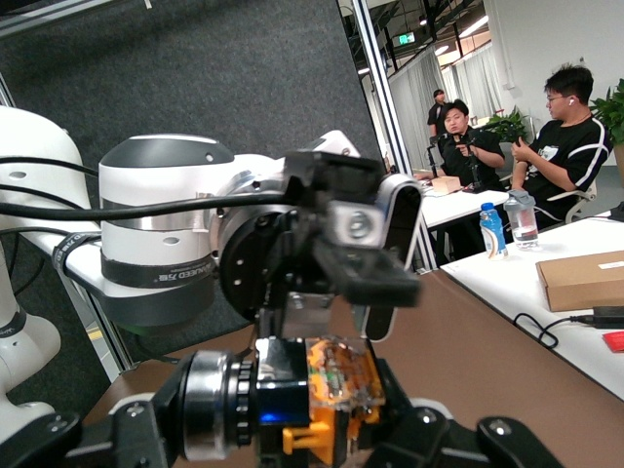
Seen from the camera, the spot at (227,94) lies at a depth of 129.9 cm.
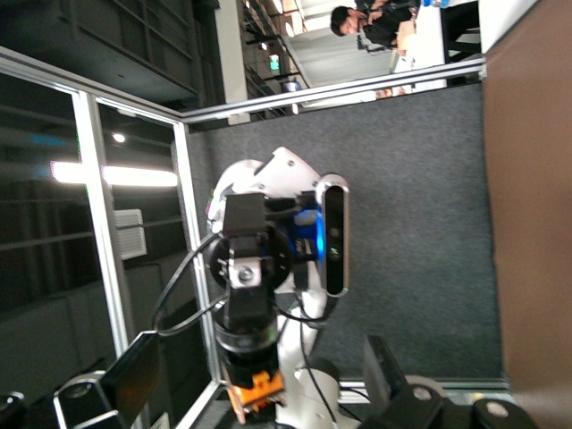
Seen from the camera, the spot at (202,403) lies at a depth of 141.0 cm.
